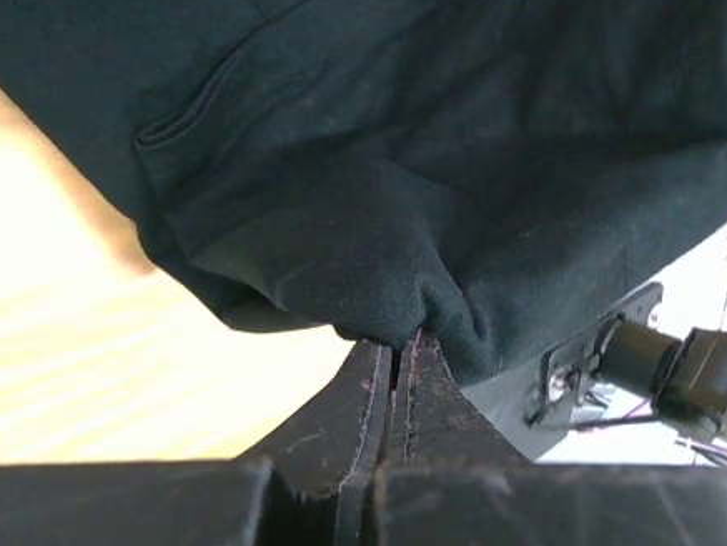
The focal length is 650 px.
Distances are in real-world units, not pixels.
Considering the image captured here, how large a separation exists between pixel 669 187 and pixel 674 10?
55 millimetres

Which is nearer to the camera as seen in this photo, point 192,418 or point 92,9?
point 92,9

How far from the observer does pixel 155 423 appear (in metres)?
0.298

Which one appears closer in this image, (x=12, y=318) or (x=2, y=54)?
(x=2, y=54)

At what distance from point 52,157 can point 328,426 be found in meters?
0.189

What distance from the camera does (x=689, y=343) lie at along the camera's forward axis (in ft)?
1.659

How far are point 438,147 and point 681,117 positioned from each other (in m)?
0.086

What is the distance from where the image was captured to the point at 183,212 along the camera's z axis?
253 millimetres

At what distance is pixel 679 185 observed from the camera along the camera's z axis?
0.667 feet

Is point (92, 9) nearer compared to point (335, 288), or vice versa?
point (335, 288)

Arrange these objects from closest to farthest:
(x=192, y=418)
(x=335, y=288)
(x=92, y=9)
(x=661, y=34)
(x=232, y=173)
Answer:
(x=335, y=288) → (x=661, y=34) → (x=92, y=9) → (x=232, y=173) → (x=192, y=418)

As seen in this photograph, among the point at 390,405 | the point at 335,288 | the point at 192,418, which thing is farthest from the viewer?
the point at 192,418

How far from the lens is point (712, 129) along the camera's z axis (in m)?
0.199

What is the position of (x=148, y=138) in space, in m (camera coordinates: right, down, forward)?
(-0.079, -0.049, 0.248)

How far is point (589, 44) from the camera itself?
0.701ft

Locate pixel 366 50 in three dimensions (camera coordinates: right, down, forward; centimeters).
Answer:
(0.2, -9.7, 28.4)

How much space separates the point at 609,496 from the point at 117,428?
28.5cm

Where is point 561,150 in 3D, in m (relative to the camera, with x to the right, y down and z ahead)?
(0.069, -0.043, 0.222)

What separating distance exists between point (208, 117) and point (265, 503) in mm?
237

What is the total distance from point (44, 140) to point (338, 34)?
123 millimetres

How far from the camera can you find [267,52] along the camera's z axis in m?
0.267

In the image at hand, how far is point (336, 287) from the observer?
15.3 cm

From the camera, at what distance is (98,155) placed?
24.2 centimetres
